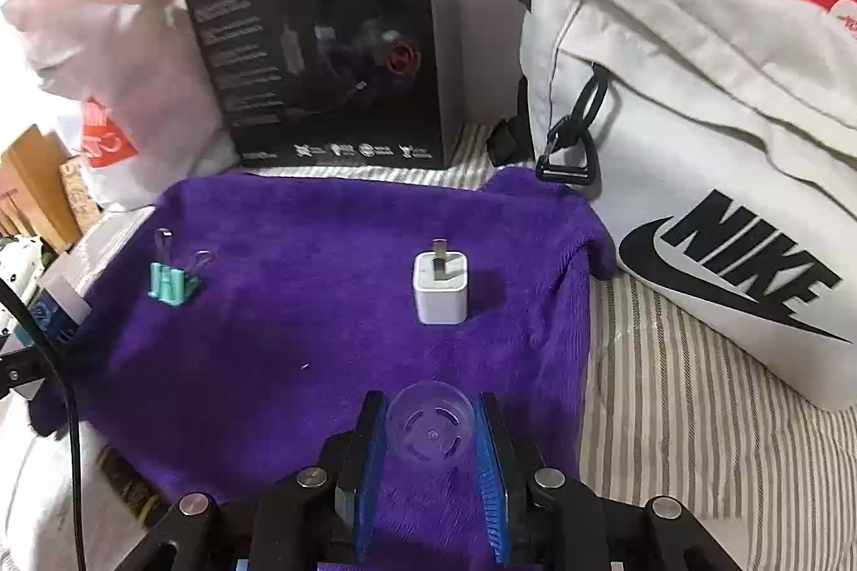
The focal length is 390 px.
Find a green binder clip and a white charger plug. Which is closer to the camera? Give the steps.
Green binder clip: pixel (174, 286), depth ≈ 23.2 cm
White charger plug: pixel (438, 271), depth ≈ 19.2 cm
Comparison: 19.2 < 23.2
Closer to the camera: white charger plug
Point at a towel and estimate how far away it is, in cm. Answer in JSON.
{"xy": [219, 394], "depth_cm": 19.4}
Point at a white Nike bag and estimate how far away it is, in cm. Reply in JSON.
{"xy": [759, 209], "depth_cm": 12.5}
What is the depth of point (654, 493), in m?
0.15
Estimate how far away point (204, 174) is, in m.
0.34
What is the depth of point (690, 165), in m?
0.14
